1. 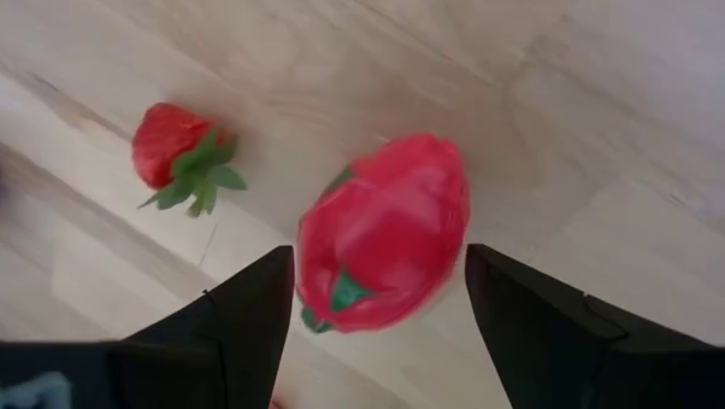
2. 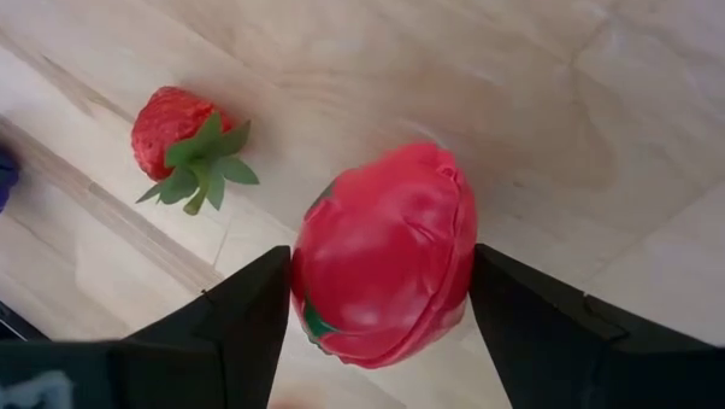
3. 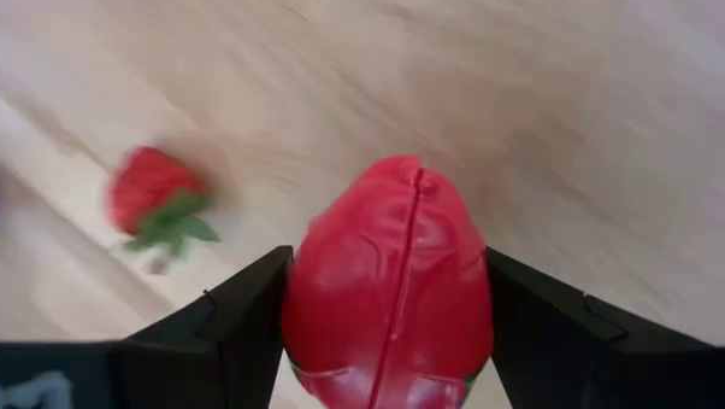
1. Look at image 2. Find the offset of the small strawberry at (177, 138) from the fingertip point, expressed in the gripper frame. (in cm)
6.0 cm left; 3.0 cm up; 1.9 cm forward.
